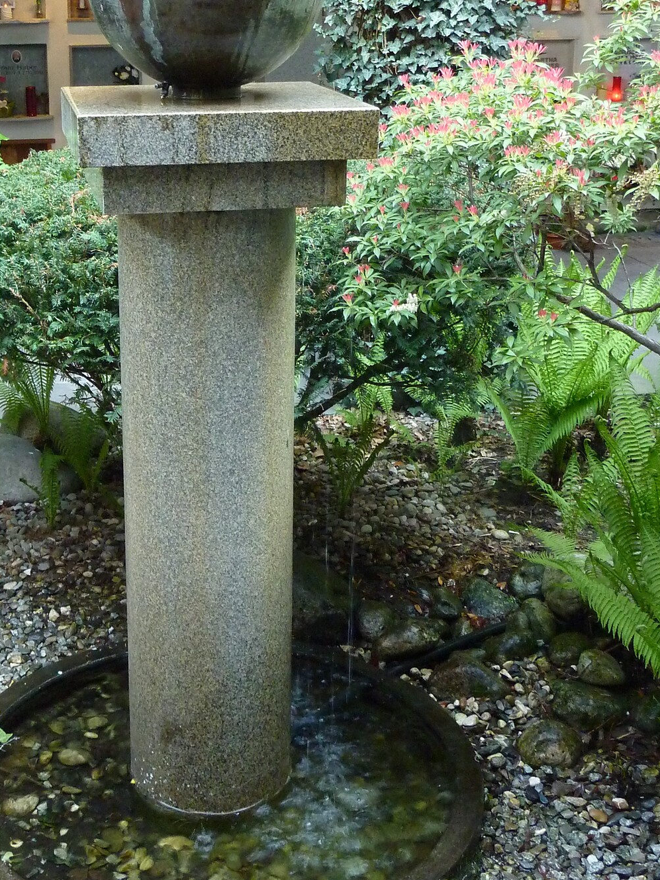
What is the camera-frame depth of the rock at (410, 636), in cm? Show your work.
Opposite edges: (374, 646), (447, 628)
True size across the line of sight ≈ 16.7 cm
Size in pixels = √((447 - 374)² + (646 - 628)²) = 75 px
Focal length ≈ 1280 px
Depth = focal length · true size / size in pixels = 1280 · 16.7 / 75 = 285.0 cm
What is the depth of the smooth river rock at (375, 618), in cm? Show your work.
Opposite edges: (372, 600), (372, 641)
True size across the line of sight ≈ 9.5 cm
Size in pixels = 641 - 600 = 41 px
Depth = focal length · true size / size in pixels = 1280 · 9.5 / 41 = 296.6 cm
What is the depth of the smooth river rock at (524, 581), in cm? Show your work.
Opposite edges: (526, 563), (526, 598)
True size across the line of sight ≈ 8.4 cm
Size in pixels = 598 - 563 = 35 px
Depth = focal length · true size / size in pixels = 1280 · 8.4 / 35 = 307.2 cm
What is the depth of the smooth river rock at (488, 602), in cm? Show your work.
Opposite edges: (469, 581), (513, 611)
True size across the line of sight ≈ 13.7 cm
Size in pixels = √((513 - 469)² + (611 - 581)²) = 53 px
Depth = focal length · true size / size in pixels = 1280 · 13.7 / 53 = 330.9 cm
